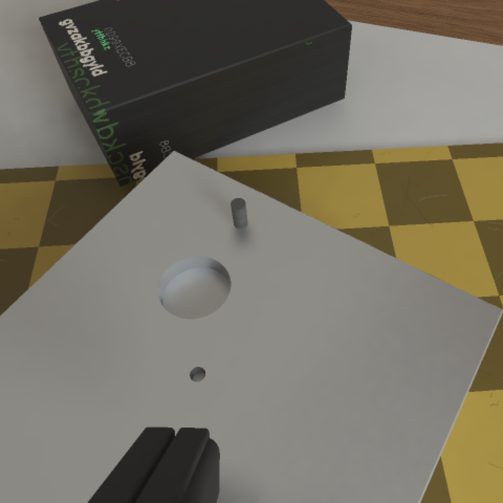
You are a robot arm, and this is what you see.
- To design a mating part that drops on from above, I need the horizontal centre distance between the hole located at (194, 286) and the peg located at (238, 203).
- 1 inch
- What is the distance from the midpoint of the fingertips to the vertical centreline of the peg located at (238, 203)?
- 3 inches
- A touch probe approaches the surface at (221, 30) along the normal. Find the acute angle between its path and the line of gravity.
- 0°
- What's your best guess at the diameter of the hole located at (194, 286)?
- 1 inch
